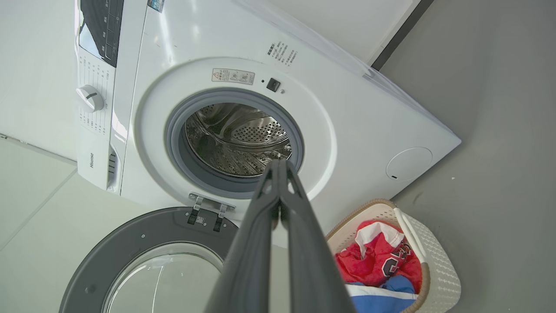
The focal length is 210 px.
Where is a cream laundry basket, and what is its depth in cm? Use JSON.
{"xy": [441, 287], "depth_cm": 35.3}
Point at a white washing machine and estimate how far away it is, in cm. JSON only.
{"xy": [220, 91], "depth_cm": 44.0}
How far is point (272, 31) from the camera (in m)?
0.35
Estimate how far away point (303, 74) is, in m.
0.40
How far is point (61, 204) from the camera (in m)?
1.07
